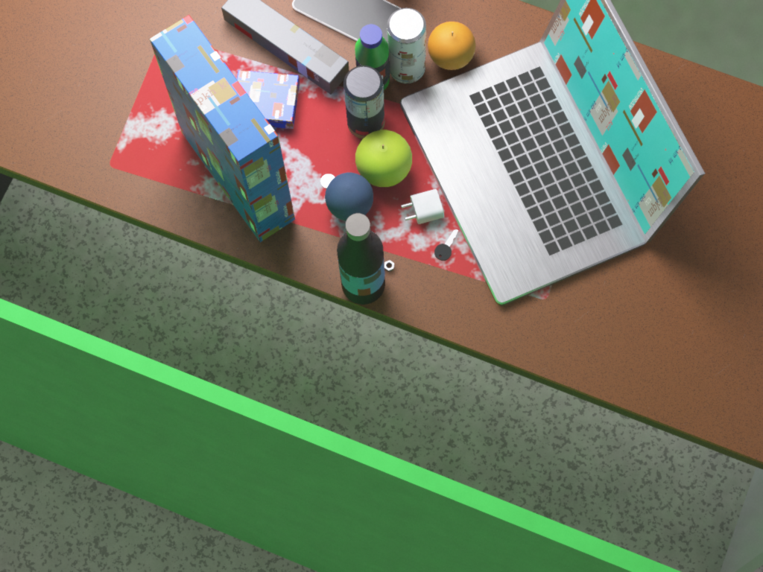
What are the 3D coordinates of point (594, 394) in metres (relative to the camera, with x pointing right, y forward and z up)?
(0.285, 2.102, -0.145)

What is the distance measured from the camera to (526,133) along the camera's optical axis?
220.7 cm

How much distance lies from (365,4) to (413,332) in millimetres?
492

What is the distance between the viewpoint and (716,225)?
2174 millimetres

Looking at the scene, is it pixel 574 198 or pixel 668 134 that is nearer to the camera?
pixel 668 134

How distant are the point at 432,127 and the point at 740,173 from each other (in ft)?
1.42

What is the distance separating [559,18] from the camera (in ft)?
7.14

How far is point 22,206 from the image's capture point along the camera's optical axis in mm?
3125

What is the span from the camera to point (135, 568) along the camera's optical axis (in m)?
2.90

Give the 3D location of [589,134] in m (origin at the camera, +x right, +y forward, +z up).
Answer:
(0.291, 2.206, 0.212)

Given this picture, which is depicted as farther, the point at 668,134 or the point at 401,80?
the point at 401,80

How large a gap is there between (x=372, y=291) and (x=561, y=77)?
0.42 meters

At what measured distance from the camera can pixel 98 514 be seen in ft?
9.61

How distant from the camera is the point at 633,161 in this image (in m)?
2.11

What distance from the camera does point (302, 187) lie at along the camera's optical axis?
2.20 m

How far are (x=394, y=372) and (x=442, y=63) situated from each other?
92.2 cm

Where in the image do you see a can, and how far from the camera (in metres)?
(407,45), 2.131 metres

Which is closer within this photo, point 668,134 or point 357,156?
point 668,134
